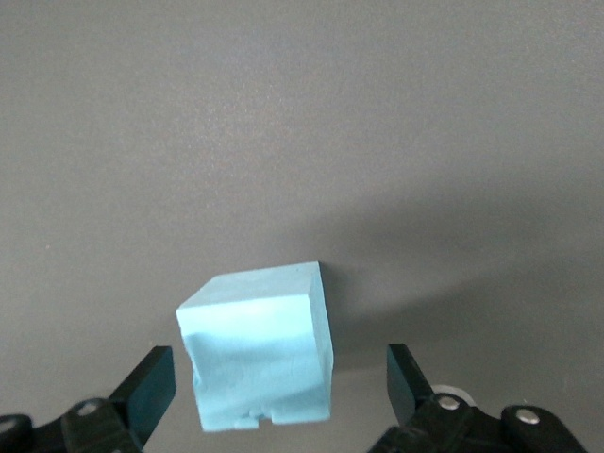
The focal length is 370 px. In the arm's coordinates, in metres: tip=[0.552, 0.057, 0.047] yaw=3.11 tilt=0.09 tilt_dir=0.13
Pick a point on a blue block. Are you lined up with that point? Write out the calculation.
Blue block: pixel (260, 353)
Spot straight below the gripper: (281, 368)
Error right in the image: about -0.006 m
Error up in the image: about 0.014 m
Image right, in the arm's axes = (cos(yaw), sin(yaw)) = (cos(3.11), sin(3.11)) = (-1.000, 0.032)
Image up, in the arm's axes = (-sin(yaw), cos(yaw)) = (-0.032, -1.000)
Move = error right * image right + error up * image up = -0.006 * (-1.000, 0.032) + 0.014 * (-0.032, -1.000) = (0.006, -0.014) m
New position = tip + move = (0.552, 0.057) + (0.006, -0.014) = (0.558, 0.043) m
Distance to move = sqrt(0.006^2 + (-0.014)^2) = 0.015 m
Lined up (within 0.02 m)? 0.015 < 0.02, so yes
